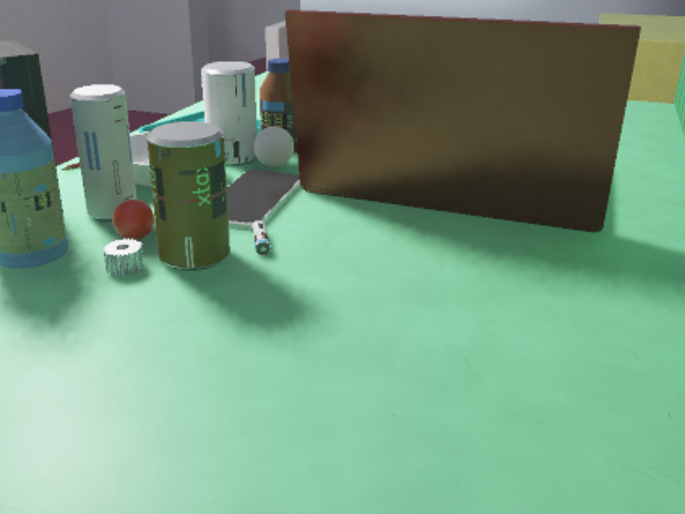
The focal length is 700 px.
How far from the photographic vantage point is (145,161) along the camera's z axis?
2.815 feet

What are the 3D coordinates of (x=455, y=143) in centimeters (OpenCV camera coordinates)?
(11.3, -11.5, 70.1)

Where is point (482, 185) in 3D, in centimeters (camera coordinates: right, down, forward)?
(14.4, -7.4, 71.9)

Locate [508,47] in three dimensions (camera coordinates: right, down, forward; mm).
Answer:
(150, -190, 628)

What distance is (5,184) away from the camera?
1.920 feet

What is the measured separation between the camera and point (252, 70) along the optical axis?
84.2 centimetres

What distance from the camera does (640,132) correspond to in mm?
1032

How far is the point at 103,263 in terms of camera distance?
634 millimetres

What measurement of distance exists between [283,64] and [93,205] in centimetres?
31.7

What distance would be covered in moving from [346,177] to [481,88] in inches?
7.19

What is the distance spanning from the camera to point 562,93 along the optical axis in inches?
25.08

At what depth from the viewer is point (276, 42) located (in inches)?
109.99

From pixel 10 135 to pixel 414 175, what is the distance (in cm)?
39.4

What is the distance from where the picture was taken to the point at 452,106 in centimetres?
67.9

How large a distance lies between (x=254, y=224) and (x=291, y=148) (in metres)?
0.201

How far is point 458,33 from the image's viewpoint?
0.635 meters
